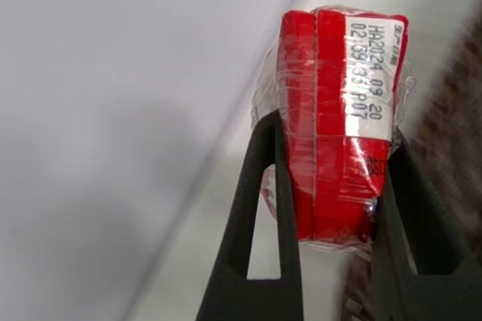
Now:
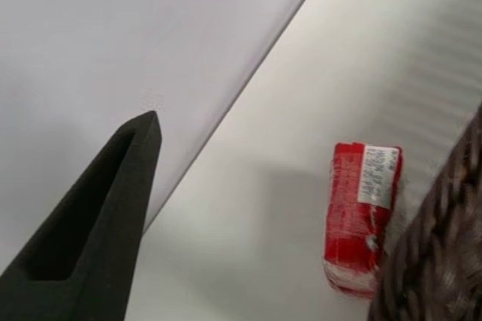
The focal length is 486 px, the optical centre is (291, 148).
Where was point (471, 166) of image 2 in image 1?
moved
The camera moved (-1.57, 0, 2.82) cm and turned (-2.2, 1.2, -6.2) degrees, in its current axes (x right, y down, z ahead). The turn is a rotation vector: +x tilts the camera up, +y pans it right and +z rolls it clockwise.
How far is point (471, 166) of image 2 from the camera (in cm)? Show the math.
Match in image 1: it moved, so can't triangulate
Depth by eye ≈ 17.6 cm
